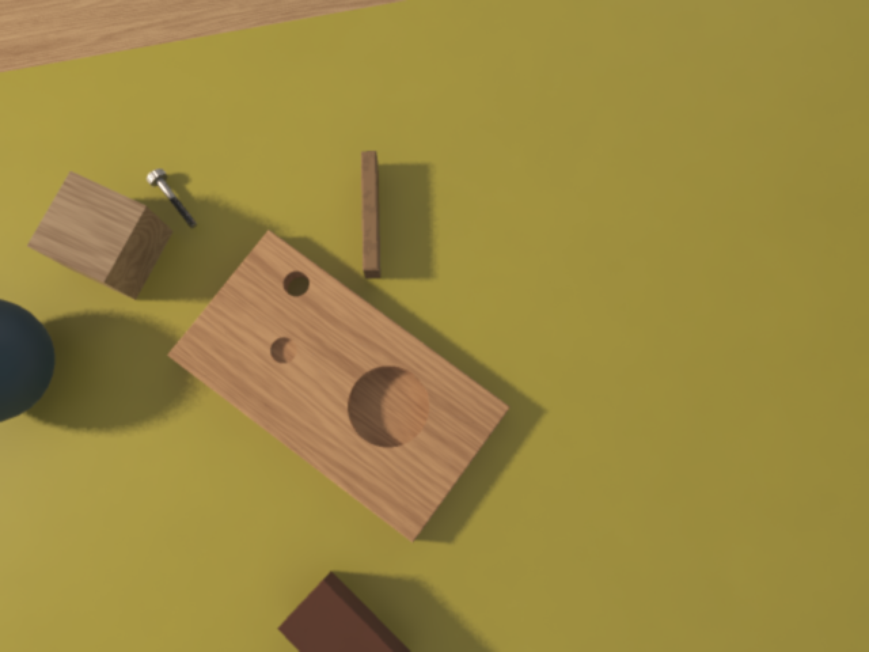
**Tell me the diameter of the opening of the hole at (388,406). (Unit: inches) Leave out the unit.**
1.5

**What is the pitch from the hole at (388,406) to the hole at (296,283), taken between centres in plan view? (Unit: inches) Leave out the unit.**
2.9

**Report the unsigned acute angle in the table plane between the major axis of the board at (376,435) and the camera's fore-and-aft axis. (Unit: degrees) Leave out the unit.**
58

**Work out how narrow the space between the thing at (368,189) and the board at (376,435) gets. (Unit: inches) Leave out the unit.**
0.4

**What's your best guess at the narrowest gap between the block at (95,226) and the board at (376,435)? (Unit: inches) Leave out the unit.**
1.3

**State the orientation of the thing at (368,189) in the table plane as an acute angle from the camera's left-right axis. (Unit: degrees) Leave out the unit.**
88

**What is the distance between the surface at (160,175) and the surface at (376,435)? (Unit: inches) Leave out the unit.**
6.5

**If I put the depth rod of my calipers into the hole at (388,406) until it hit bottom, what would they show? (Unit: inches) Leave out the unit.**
0.4

